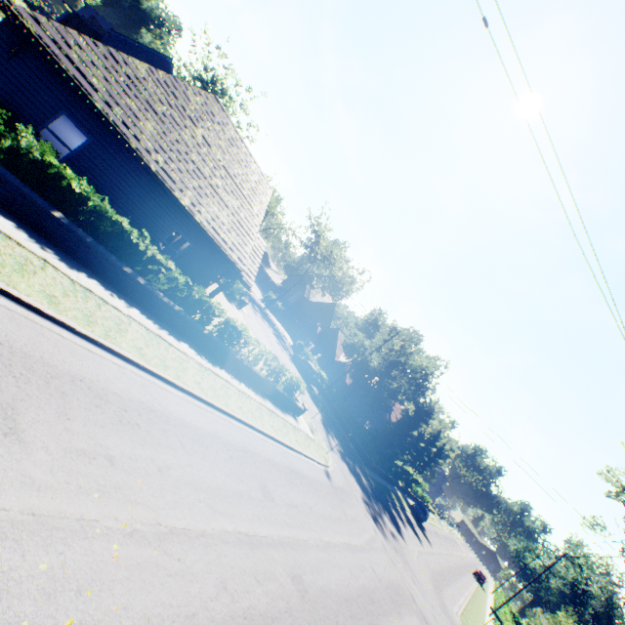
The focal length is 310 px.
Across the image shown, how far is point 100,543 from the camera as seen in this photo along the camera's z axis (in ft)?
15.9

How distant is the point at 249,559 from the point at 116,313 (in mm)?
7722

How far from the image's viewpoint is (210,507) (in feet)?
25.0

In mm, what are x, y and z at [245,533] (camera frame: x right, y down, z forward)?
(-1733, 5729, 8094)

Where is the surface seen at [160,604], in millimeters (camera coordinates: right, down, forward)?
(-2451, 4704, 5043)

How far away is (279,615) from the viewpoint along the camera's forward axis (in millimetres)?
7191

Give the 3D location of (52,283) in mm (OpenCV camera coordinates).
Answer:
(-6578, -728, 7898)

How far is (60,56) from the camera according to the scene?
9242mm

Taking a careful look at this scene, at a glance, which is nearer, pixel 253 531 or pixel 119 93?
pixel 253 531

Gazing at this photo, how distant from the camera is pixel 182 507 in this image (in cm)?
682

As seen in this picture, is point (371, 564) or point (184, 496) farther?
point (371, 564)

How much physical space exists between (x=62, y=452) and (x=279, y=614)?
6083 millimetres

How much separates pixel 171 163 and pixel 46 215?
5.28 meters

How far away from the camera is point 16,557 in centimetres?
389

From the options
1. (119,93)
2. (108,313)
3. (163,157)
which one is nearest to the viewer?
(108,313)

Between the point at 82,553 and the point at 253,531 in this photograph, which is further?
the point at 253,531

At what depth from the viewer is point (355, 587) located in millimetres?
11586

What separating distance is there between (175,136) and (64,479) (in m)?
12.8

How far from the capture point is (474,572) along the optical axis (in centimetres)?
5378

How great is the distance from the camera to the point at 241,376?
16.2 metres

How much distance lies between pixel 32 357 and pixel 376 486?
29995mm

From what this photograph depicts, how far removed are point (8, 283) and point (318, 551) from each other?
1200 cm

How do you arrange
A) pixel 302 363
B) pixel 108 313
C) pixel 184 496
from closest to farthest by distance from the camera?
pixel 184 496 → pixel 108 313 → pixel 302 363
